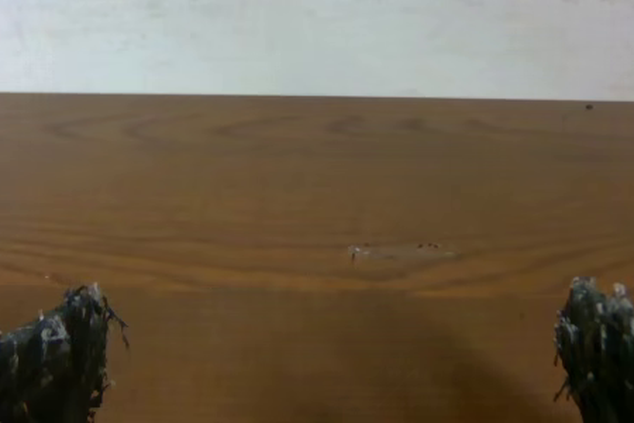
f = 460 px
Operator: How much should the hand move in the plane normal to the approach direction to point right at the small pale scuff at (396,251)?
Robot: right 6 centimeters, down 14 centimeters
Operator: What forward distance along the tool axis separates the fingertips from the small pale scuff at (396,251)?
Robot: 23 centimeters
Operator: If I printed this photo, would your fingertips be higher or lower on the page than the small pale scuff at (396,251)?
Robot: lower
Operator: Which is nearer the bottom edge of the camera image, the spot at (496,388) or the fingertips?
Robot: the spot at (496,388)
